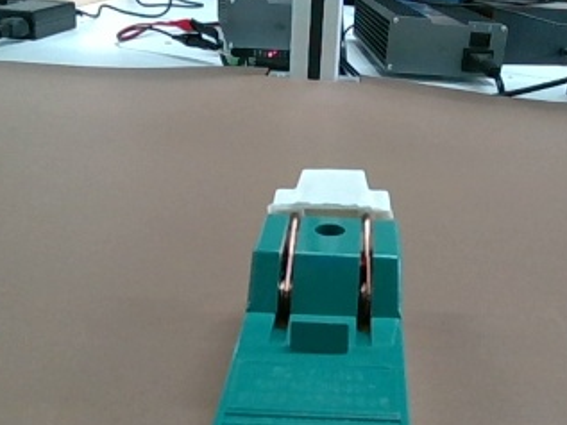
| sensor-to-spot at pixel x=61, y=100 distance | 50 cm |
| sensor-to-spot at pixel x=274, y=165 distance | 39 cm |
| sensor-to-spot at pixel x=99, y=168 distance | 37 cm |
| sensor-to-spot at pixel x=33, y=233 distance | 30 cm |
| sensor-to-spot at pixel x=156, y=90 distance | 54 cm |
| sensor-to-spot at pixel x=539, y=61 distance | 79 cm |
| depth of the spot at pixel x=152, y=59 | 67 cm |
